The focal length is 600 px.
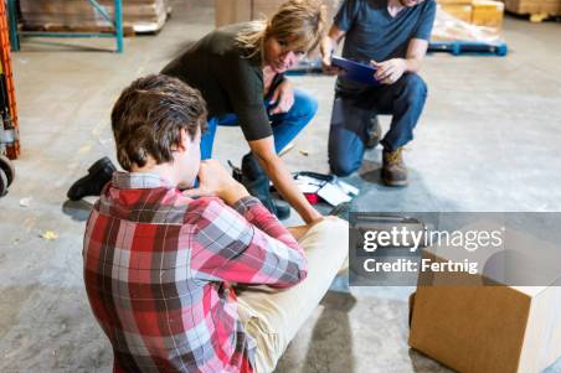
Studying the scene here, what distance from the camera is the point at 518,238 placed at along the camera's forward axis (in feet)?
7.28

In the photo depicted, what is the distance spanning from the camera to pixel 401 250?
9.67 ft

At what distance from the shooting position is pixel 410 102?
3.65m

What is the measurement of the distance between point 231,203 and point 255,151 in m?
0.67

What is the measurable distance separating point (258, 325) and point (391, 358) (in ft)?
2.13

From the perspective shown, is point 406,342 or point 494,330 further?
point 406,342

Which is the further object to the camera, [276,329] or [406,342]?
[406,342]

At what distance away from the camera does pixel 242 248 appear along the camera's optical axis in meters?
1.55

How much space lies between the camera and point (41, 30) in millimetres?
8480

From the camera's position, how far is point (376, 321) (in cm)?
248

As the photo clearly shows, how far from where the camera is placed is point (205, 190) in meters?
1.92

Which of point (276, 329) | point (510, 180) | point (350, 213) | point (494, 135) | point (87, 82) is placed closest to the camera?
point (276, 329)

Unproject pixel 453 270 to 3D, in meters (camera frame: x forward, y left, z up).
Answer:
(2.05, -0.59, -0.28)

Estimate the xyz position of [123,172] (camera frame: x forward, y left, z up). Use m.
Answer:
(1.48, 0.39, 0.03)

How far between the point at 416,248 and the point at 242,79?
3.93 feet

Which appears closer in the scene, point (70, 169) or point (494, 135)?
point (70, 169)

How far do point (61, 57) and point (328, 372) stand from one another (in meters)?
6.29

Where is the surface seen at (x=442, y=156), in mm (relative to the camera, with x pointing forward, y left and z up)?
(4284, -1153, 213)

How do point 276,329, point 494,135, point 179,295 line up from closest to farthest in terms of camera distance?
point 179,295, point 276,329, point 494,135

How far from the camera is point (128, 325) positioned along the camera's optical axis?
160 cm

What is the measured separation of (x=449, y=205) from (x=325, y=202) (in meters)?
0.74

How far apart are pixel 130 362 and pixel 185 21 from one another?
932 cm

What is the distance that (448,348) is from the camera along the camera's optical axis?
86.0 inches
